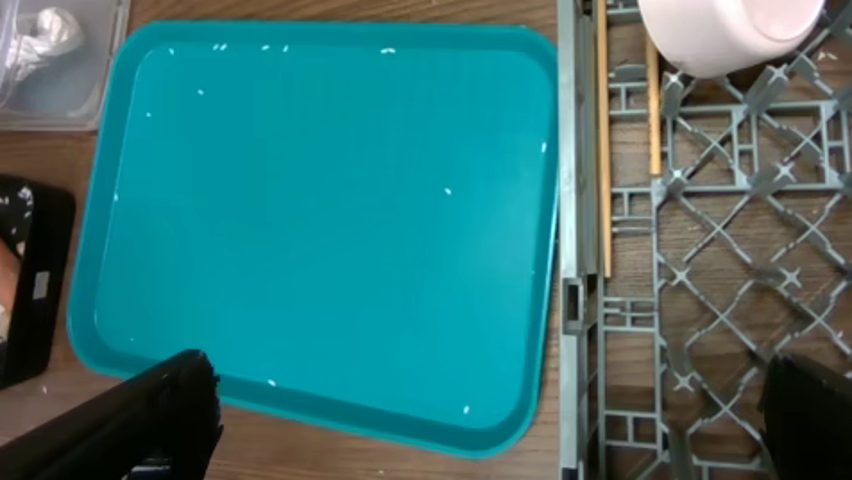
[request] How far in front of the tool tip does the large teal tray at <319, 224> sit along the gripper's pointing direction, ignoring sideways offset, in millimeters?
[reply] Something like 325 mm.
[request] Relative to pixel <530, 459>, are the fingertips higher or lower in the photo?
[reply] In the photo, the fingertips appear higher than pixel <530, 459>.
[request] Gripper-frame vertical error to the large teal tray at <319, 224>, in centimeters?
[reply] Go 15.7 cm down.
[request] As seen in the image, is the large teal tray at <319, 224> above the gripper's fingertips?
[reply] Yes.
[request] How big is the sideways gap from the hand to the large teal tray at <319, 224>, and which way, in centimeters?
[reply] Best guess: 13.7 cm to the left.
